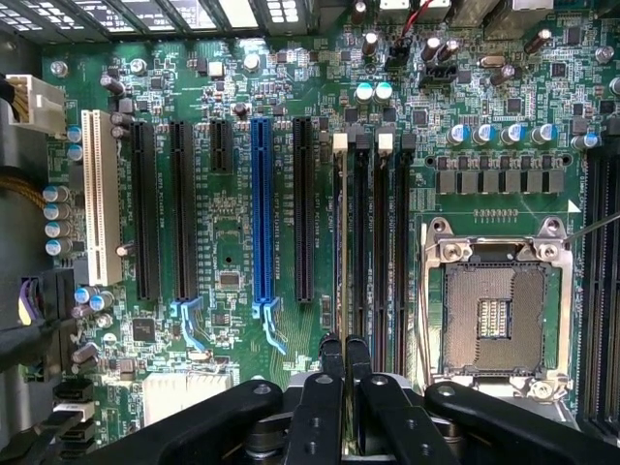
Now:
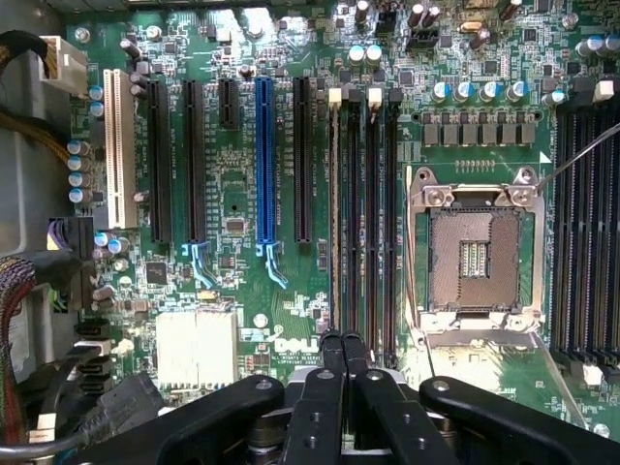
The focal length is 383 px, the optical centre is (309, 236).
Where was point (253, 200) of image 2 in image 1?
[249, 251]
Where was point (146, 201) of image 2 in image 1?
[131, 253]
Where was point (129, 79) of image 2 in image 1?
[110, 121]
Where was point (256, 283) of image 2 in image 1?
[253, 342]
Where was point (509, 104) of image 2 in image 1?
[534, 146]
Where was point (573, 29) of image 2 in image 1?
[608, 63]
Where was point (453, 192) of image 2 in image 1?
[472, 245]
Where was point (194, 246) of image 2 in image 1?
[183, 306]
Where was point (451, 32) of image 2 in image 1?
[470, 66]
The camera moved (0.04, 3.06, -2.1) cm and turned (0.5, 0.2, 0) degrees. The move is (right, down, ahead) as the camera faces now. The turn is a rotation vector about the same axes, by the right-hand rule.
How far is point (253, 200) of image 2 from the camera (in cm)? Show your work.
Same point in image 1: (249, 251)
Lens distortion: small
With the camera's turn undone = (249, 251) rotated by (-0.5, -0.2, 0) degrees = (248, 254)
Disparity in y = 254 - 200 = 54 px
Pixels from centre = 254 - 236 = 18 px
Depth = (focal length * move down - pixels from centre * move ahead) / disparity = (383 * 3.06 - 18 * (-2.1)) / 54 = (1171.98 - (-37.8)) / 54 = 1209.78 / 54 = 22.4 cm
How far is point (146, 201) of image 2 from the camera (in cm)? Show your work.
Same point in image 1: (131, 253)
Lens distortion: small
With the camera's turn undone = (131, 253) rotated by (-0.5, -0.2, 0) degrees = (129, 256)
Disparity in y = 256 - 201 = 55 px
Pixels from centre = 256 - 236 = 20 px
Depth = (focal length * move down - pixels from centre * move ahead) / disparity = (383 * 3.06 - 20 * (-2.1)) / 55 = (1171.98 - (-42)) / 55 = 1213.98 / 55 = 22.1 cm
